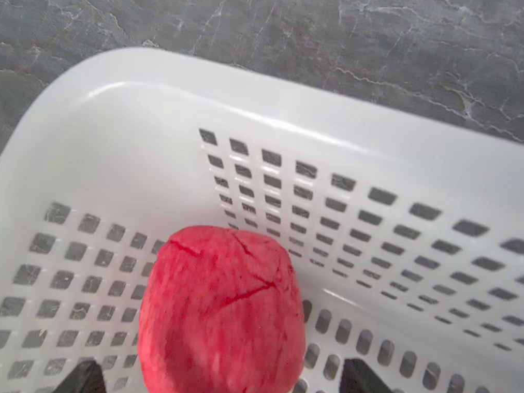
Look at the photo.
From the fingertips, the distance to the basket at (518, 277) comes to 8.4cm.
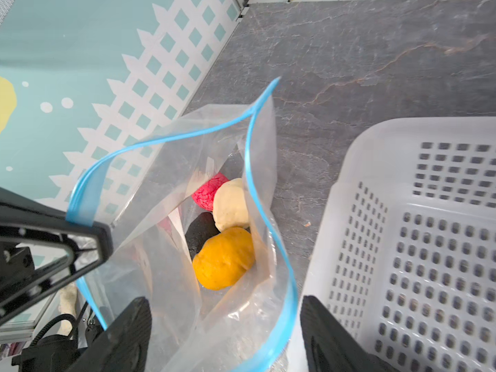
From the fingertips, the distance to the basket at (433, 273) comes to 24.9cm.
